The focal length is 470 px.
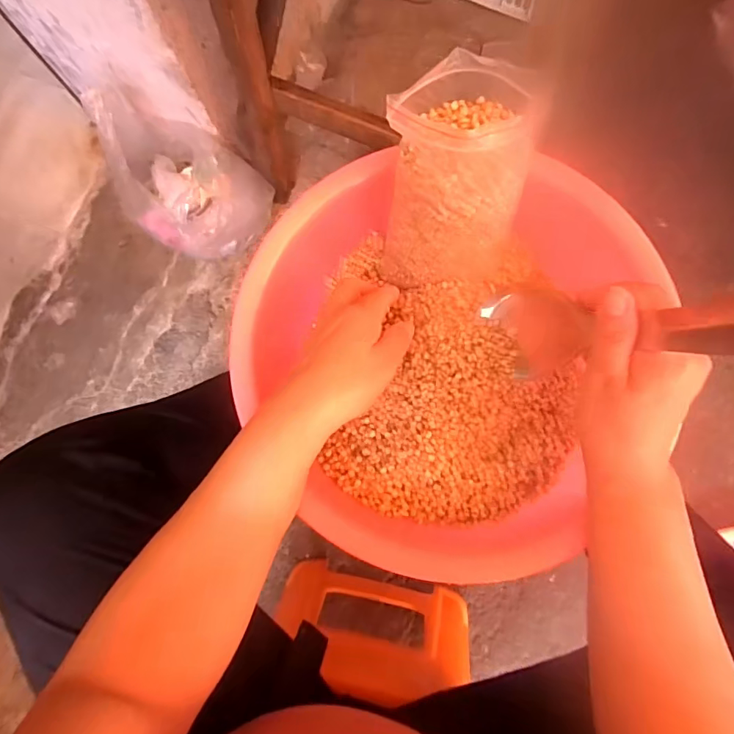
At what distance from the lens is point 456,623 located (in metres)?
0.724

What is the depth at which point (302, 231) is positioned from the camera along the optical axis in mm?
378

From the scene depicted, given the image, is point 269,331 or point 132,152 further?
point 132,152

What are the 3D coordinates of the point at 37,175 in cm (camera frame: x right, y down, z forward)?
(-67.8, -39.3, 96.8)

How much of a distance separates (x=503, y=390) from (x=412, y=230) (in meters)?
0.148

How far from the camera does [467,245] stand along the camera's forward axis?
0.355 m

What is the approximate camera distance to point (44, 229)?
92.3cm

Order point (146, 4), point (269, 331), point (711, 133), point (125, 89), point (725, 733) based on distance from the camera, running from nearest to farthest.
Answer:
point (725, 733) < point (269, 331) < point (146, 4) < point (125, 89) < point (711, 133)

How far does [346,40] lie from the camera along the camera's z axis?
1000mm

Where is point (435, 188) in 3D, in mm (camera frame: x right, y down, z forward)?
(46, -120, 316)

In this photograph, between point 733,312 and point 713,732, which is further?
point 733,312

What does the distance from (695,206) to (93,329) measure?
3.724 ft

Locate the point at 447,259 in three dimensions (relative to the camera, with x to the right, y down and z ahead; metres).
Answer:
(0.063, -0.084, 0.368)

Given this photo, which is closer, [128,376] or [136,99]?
[136,99]

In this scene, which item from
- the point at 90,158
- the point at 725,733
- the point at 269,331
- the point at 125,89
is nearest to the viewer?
the point at 725,733

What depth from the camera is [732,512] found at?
0.784 meters

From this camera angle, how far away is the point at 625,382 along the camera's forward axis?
0.265 m

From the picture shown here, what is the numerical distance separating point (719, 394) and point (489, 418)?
68.0 cm

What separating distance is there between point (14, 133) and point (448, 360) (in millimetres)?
1085

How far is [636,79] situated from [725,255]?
0.369m

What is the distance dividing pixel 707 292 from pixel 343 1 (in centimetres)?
93.1

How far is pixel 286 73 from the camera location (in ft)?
2.948

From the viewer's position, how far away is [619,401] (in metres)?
0.267
